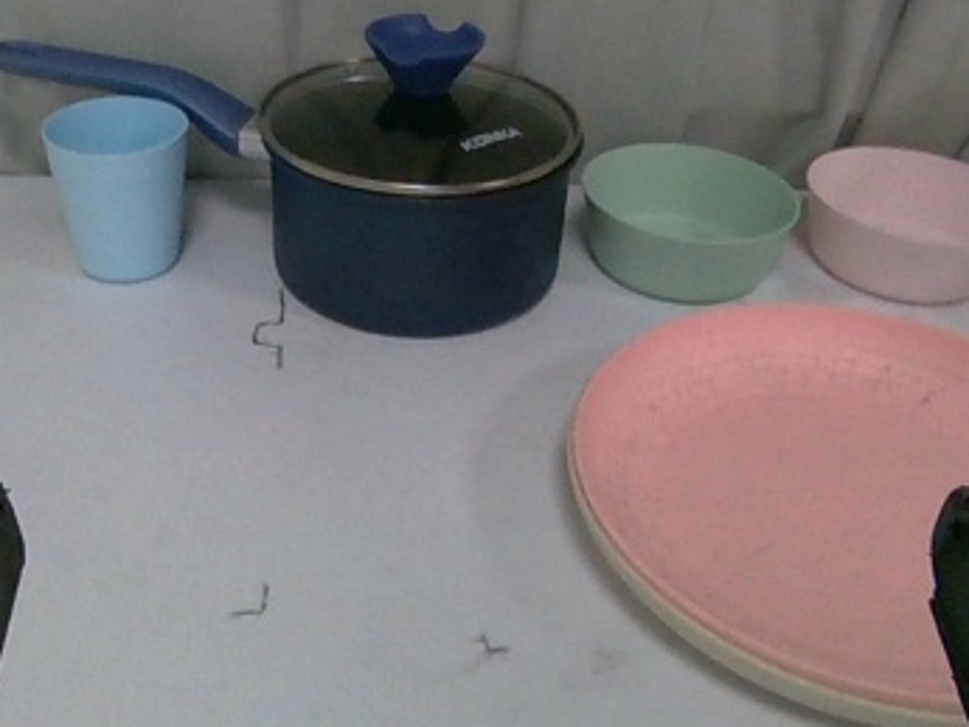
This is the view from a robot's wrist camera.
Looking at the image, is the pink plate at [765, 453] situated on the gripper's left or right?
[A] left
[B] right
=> B
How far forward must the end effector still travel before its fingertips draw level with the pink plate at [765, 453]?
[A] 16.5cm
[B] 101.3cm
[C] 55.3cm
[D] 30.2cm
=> D
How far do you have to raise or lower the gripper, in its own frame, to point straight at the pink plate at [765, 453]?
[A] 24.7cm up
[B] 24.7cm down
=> B
